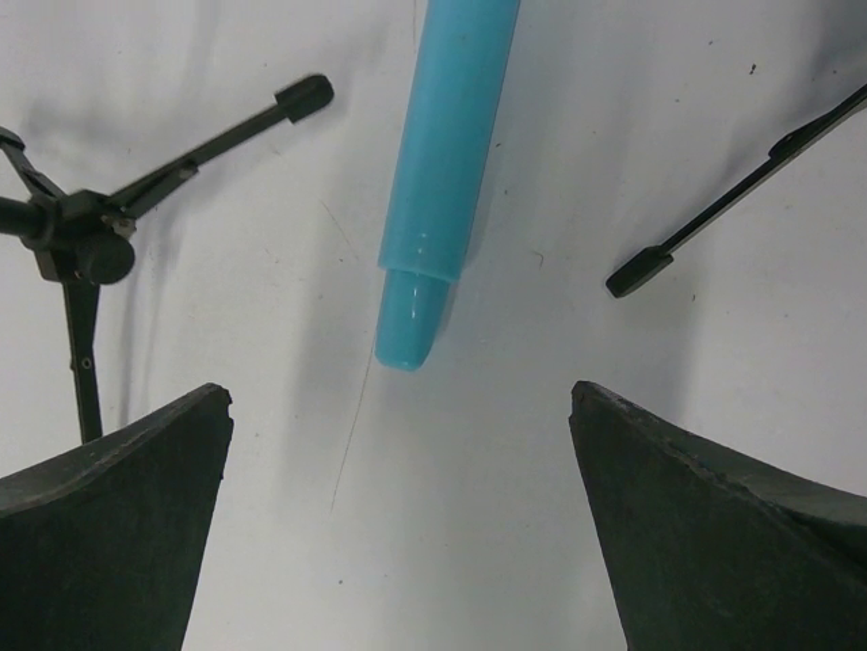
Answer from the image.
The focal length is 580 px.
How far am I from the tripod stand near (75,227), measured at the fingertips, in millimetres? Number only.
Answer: 164
